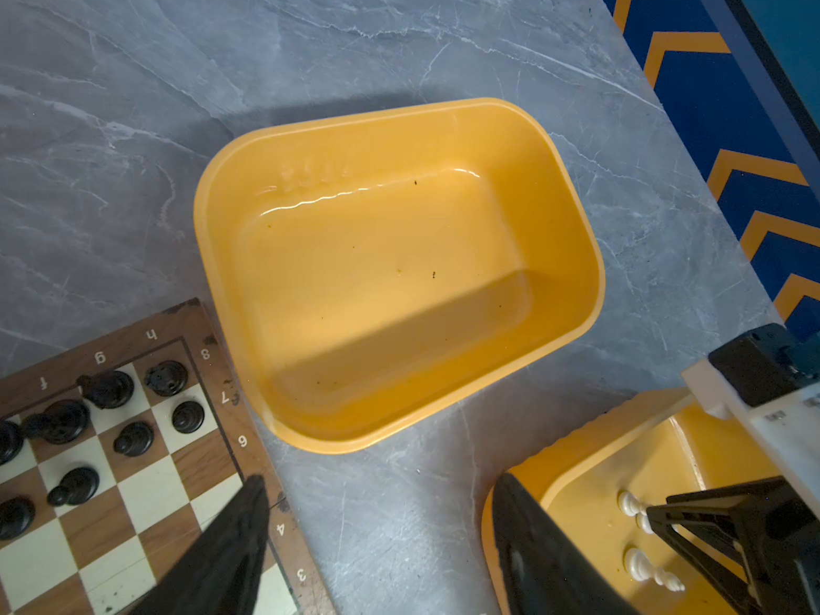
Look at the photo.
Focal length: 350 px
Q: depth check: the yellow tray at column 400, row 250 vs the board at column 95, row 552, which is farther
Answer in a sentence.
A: When the yellow tray at column 400, row 250 and the board at column 95, row 552 are compared by camera distance, the farther is the yellow tray.
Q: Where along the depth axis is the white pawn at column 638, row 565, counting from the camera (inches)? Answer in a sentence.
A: From where the picture was taken, the white pawn at column 638, row 565 is about 10.4 in away.
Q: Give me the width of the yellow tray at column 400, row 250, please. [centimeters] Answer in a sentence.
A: Measured across, the yellow tray at column 400, row 250 comes to 16.3 cm.
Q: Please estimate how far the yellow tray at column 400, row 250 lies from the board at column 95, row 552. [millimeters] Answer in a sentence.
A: The 3D distance between the yellow tray at column 400, row 250 and the board at column 95, row 552 comes to 235 mm.
